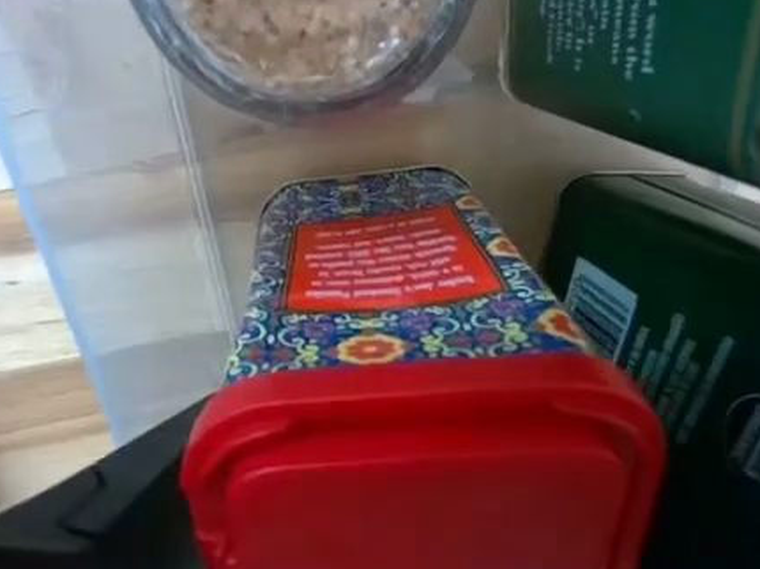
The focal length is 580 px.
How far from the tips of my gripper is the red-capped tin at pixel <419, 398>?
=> About 5 centimetres
